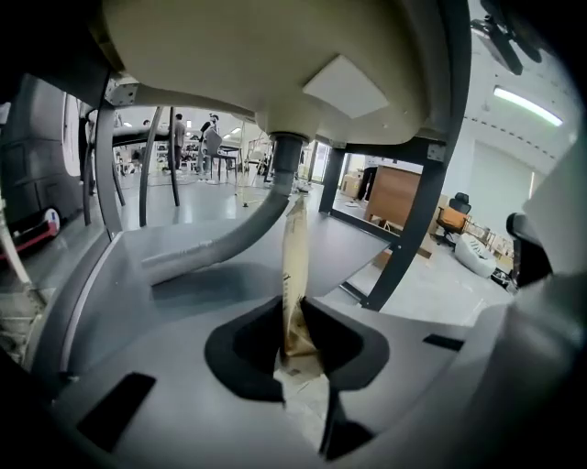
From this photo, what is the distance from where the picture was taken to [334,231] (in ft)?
1.245

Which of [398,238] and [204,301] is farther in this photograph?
[398,238]

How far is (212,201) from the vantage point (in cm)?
88.8

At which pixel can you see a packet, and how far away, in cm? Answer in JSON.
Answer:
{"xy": [294, 267], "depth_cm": 9.8}

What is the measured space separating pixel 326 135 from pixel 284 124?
144 millimetres

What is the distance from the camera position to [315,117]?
0.475 ft

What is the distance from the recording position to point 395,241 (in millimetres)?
349

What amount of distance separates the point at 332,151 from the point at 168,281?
59.0cm

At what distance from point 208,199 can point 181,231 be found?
33.39 inches

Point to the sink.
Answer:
(274,65)

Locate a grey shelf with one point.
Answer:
[155, 301]

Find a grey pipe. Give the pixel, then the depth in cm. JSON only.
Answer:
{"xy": [229, 241], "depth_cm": 16.9}

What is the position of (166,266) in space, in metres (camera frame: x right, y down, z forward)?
(-0.141, 0.039, 0.122)

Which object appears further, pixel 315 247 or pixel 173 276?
pixel 315 247

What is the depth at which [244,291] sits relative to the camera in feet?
0.488

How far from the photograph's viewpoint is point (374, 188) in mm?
853

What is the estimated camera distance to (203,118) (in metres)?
3.400

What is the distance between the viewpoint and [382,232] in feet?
1.247

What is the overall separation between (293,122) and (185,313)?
0.243 m

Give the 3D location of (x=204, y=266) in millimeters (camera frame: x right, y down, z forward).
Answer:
(-108, 43, 153)
